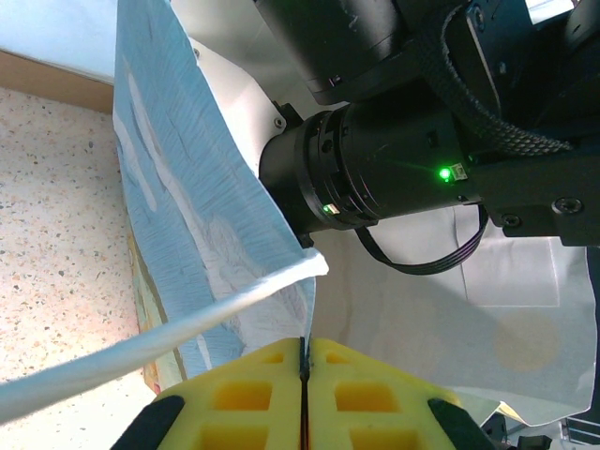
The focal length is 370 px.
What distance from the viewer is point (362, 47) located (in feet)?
0.366

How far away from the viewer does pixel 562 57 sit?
3.95 inches

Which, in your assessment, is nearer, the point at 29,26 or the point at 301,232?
the point at 301,232

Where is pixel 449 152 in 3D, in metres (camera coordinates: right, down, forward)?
(0.050, -0.024, 0.122)

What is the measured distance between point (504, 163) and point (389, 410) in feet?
0.227

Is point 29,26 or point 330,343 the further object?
point 29,26

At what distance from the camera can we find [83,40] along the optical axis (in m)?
0.251

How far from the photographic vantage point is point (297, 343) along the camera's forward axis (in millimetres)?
84

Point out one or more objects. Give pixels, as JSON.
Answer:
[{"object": "white cord handle", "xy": [141, 352]}]

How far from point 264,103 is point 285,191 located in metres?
0.053

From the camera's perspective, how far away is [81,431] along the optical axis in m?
0.262

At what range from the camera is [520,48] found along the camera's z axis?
114 millimetres

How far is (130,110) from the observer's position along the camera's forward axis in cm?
16.0

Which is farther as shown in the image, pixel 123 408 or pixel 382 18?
pixel 123 408

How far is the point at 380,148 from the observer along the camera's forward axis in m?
0.138

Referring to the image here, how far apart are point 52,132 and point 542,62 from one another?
32.0 centimetres

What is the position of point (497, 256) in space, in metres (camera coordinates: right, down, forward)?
(0.095, 0.015, 0.175)
